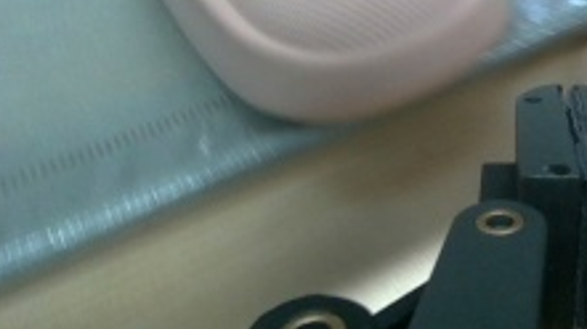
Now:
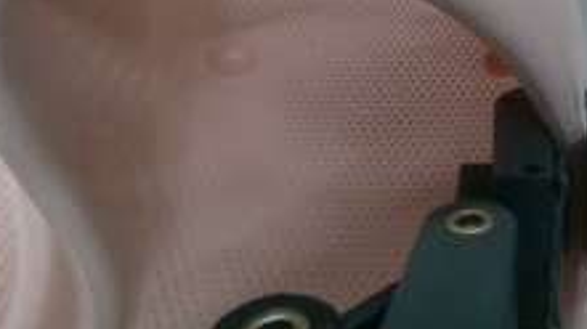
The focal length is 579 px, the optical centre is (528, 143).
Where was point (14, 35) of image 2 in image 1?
out of view
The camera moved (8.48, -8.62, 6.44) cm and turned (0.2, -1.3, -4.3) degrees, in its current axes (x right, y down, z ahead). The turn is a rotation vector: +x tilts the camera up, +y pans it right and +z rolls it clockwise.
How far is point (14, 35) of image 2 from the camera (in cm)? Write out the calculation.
Match in image 1: out of view, so can't triangulate
Depth ≈ 8.9 cm
